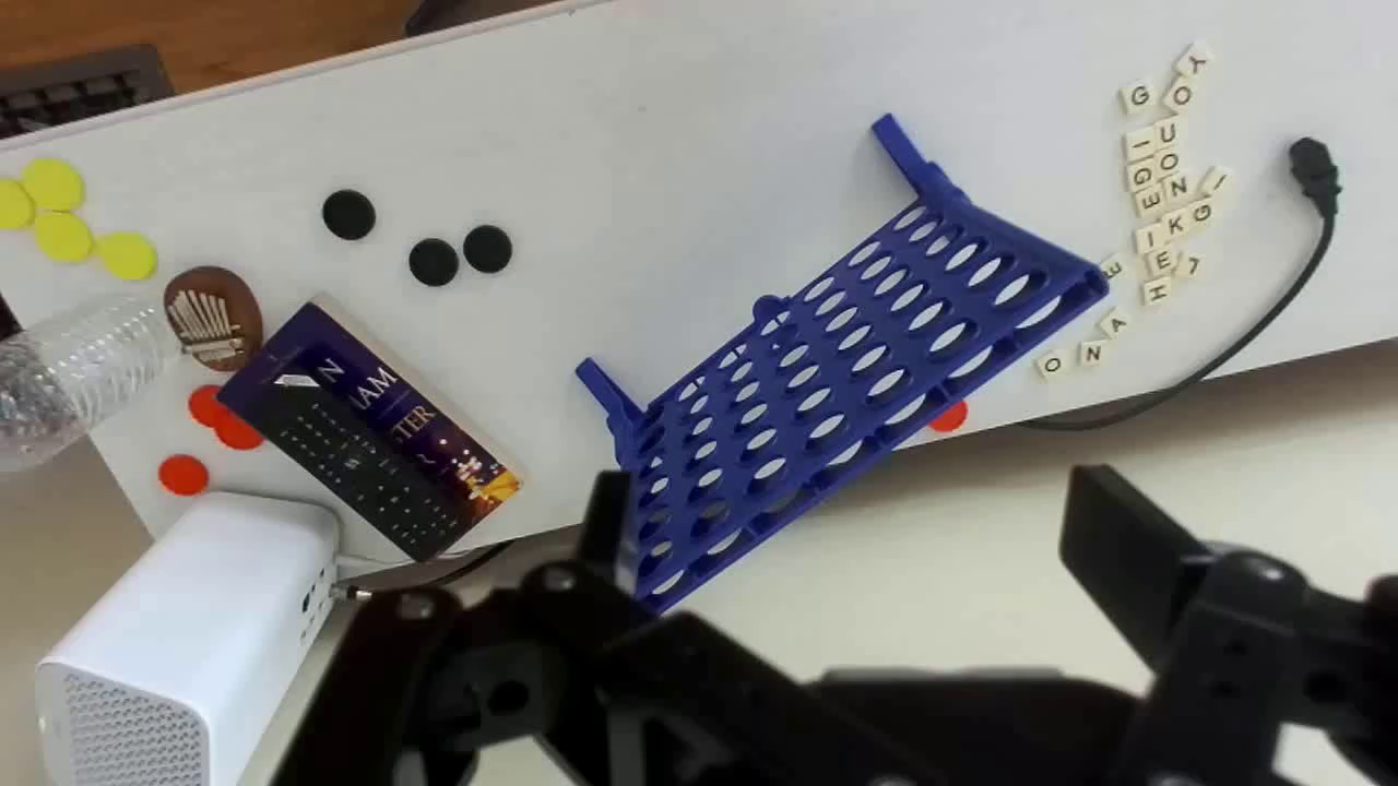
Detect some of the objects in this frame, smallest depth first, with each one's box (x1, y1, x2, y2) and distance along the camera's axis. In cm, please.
1. blue plastic game grid: [577, 116, 1107, 610], 40.3 cm
2. white router box: [36, 493, 339, 786], 43.2 cm
3. clear plastic bottle: [0, 296, 180, 473], 44.4 cm
4. yellow round disc: [23, 158, 84, 211], 50.3 cm
5. yellow round disc: [0, 178, 35, 229], 50.6 cm
6. yellow round disc: [34, 212, 93, 262], 51.7 cm
7. black round disc: [322, 190, 376, 240], 52.4 cm
8. yellow round disc: [96, 231, 156, 281], 52.5 cm
9. brown oval object: [163, 266, 263, 372], 52.7 cm
10. black remote control: [241, 366, 470, 562], 53.1 cm
11. dark blue book: [217, 297, 520, 541], 53.3 cm
12. black round disc: [463, 225, 512, 274], 54.3 cm
13. black round disc: [408, 238, 459, 287], 54.3 cm
14. black power cable: [1020, 138, 1341, 432], 54.9 cm
15. red round disc: [189, 384, 234, 429], 57.0 cm
16. red round disc: [215, 413, 264, 451], 57.7 cm
17. red round disc: [158, 455, 210, 497], 59.2 cm

